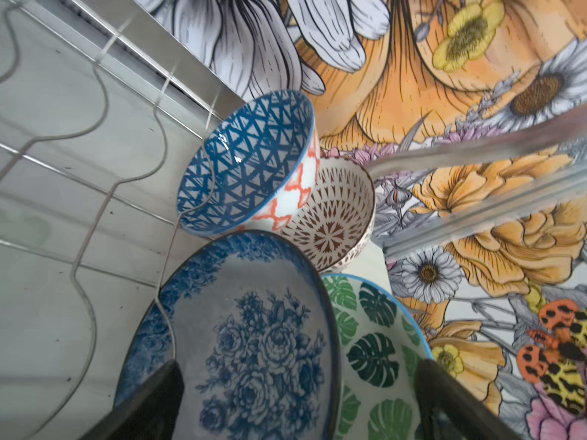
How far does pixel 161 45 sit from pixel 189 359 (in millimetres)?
220

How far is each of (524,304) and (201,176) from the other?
0.548 metres

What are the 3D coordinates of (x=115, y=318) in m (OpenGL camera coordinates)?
(-0.112, -0.058, -0.155)

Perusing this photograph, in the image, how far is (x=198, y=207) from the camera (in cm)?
18.2

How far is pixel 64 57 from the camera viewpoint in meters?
0.193

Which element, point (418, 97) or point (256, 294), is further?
point (418, 97)

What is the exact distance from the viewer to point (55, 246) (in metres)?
0.148

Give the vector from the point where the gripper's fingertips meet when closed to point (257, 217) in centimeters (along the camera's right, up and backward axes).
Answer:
(-2.1, 5.6, -4.6)

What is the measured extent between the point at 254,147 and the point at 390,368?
0.194m

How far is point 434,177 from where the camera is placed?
1.420ft

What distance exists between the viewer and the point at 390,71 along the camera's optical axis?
0.288 metres

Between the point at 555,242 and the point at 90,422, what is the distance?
2.088 feet

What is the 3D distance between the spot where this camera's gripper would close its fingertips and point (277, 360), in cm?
4.8

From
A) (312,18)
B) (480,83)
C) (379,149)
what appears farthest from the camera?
(379,149)

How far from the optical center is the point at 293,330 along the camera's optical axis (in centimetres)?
13.4

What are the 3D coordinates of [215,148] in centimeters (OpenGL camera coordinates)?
(-6.6, 5.6, -21.4)

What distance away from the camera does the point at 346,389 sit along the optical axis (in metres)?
0.173

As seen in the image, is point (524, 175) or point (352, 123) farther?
point (524, 175)

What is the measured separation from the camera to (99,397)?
13.5 centimetres

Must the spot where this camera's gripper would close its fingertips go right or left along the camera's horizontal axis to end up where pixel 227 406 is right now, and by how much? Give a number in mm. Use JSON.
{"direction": "left", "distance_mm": 38}

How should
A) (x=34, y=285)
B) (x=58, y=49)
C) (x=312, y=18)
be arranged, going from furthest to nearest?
(x=312, y=18) → (x=58, y=49) → (x=34, y=285)

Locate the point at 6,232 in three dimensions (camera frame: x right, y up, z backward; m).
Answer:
(-0.155, -0.006, -0.136)

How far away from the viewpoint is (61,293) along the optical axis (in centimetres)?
14.1

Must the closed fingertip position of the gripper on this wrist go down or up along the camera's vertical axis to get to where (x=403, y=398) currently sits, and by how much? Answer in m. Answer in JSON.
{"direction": "down", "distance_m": 0.050}

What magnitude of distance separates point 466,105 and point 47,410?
0.463m

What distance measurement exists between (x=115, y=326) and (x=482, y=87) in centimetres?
43.2

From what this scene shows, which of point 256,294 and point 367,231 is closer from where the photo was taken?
point 256,294
